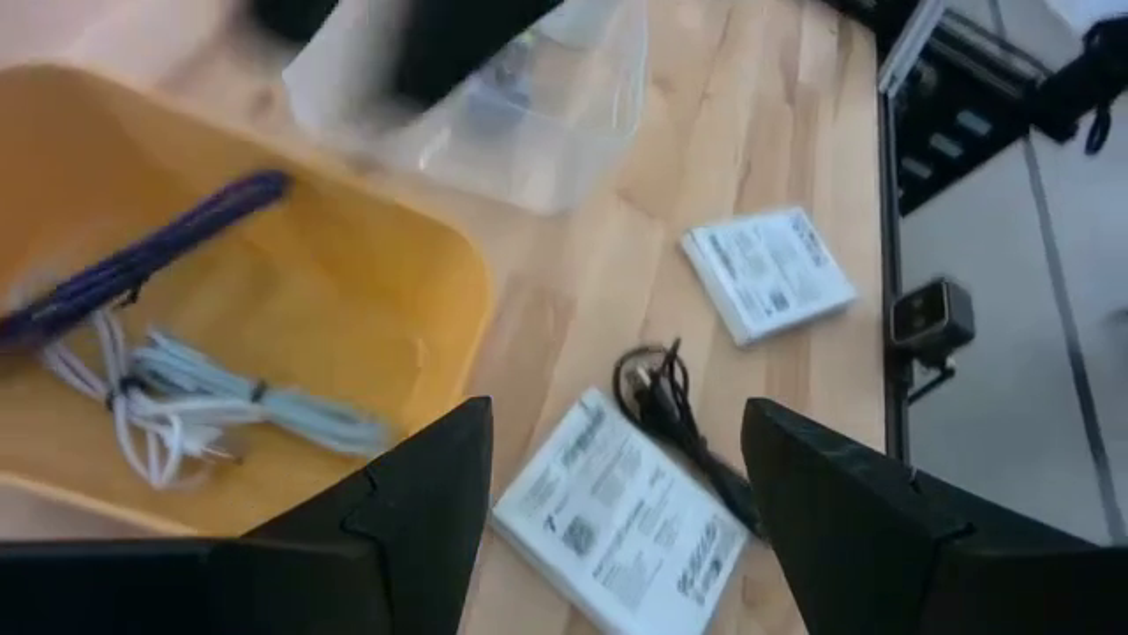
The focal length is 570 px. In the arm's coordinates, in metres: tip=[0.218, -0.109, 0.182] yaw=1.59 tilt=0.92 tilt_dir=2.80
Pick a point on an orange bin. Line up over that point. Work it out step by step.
Orange bin: pixel (330, 298)
Where the gripper would land: (423, 538)
Gap right in the image ≈ -0.059 m
Gap up in the image ≈ 0.107 m
Image right, in the arm's axes = (cos(yaw), sin(yaw)) = (cos(1.59), sin(1.59)) = (-0.019, 1.000)
Image up, in the arm's axes = (-sin(yaw), cos(yaw)) = (-1.000, -0.019)
Move = gap right · image right + gap up · image up = -0.059 · (-0.019, 1.000) + 0.107 · (-1.000, -0.019) = (-0.106, -0.061) m
Goal = tip + move = (0.218, -0.109) + (-0.106, -0.061) = (0.112, -0.170) m
Length of the move = √((-0.106)² + (-0.061)²) = 0.122 m
Already lined up (within 0.02 m)? 0.122 ≥ 0.02, so no
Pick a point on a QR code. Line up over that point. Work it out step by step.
QR code: pixel (582, 531)
Where the gripper would land: (423, 538)
Gap right in the image ≈ 0.071 m
Gap up in the image ≈ 0.005 m
Image right, in the arm's axes = (cos(yaw), sin(yaw)) = (cos(1.59), sin(1.59)) = (-0.019, 1.000)
Image up, in the arm's axes = (-sin(yaw), cos(yaw)) = (-1.000, -0.019)
Move = gap right · image right + gap up · image up = 0.071 · (-0.019, 1.000) + 0.005 · (-1.000, -0.019) = (-0.006, 0.071) m
Goal = tip + move = (0.218, -0.109) + (-0.006, 0.071) = (0.212, -0.038) m
Length of the move = √((-0.006)² + 0.071²) = 0.071 m
Already lined up (within 0.02 m)? 0.071 ≥ 0.02, so no
